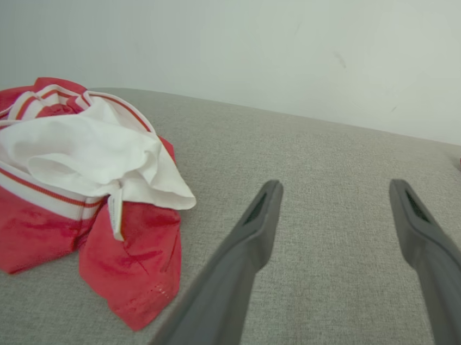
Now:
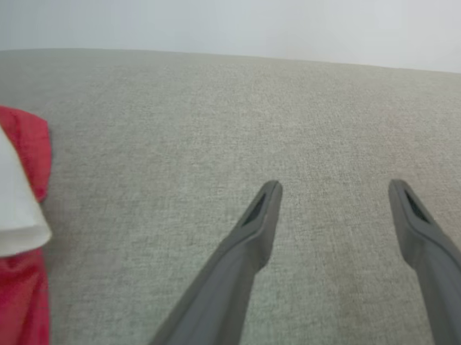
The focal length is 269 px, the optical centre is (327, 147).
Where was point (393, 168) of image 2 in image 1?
[379, 204]
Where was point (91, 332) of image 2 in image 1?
[206, 256]
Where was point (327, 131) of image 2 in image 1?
[340, 175]
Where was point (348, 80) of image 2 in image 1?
[361, 141]
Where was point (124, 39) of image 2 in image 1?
[199, 88]
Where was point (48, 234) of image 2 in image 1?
[194, 203]
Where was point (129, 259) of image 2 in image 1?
[224, 226]
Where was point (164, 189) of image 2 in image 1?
[242, 194]
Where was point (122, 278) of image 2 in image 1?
[221, 234]
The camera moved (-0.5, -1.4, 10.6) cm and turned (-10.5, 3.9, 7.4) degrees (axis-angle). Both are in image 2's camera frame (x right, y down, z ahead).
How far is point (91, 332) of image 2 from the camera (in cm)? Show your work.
Match in image 1: (206, 256)
Lens distortion: too large to triangulate
Estimated depth ≈ 9.3 cm
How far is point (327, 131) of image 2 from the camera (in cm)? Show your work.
Match in image 1: (340, 175)
Lens distortion: small
Corrected for the turn = (340, 175) rotated by (10.5, -3.9, -7.4) degrees = (322, 125)
Shift in y = 125 - 131 = -6 px, too small to triangulate
Estimated depth ≈ 20.6 cm
